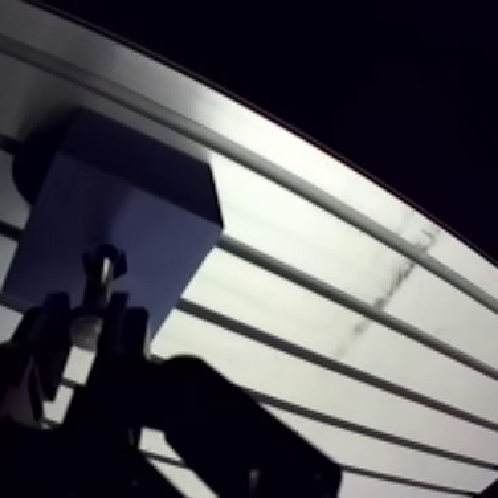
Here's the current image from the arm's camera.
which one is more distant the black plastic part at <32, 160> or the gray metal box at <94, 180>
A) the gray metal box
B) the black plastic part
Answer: B)
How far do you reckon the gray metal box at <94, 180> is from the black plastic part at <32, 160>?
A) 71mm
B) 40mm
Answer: A)
